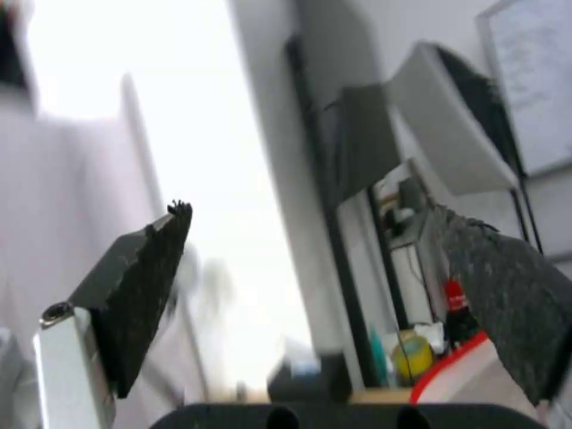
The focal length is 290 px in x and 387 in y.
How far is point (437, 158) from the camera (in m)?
1.68
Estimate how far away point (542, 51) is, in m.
2.05
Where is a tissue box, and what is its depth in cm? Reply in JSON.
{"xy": [328, 386], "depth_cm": 73.6}
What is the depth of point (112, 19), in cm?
109.4
